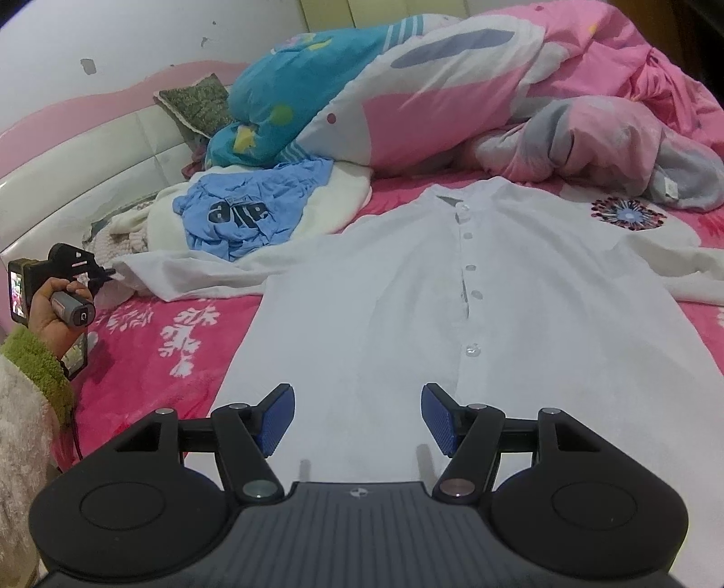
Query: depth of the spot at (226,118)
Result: Depth: 0.949 m.
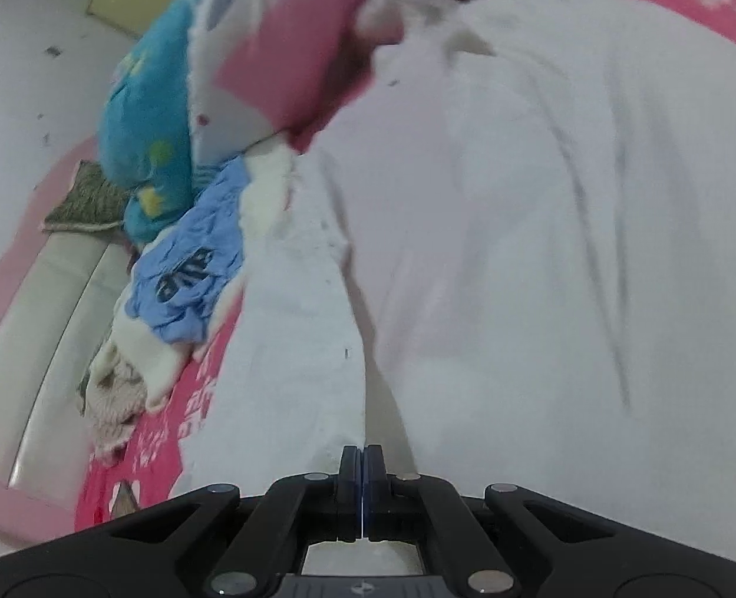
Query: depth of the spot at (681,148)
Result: Depth: 0.122 m.
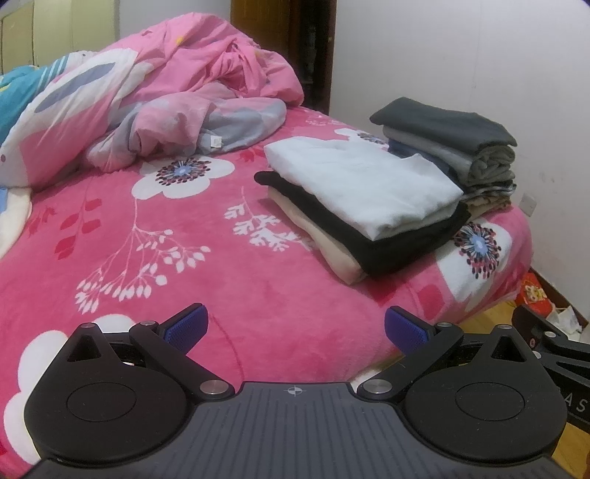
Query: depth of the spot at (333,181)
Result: Depth: 0.324 m.
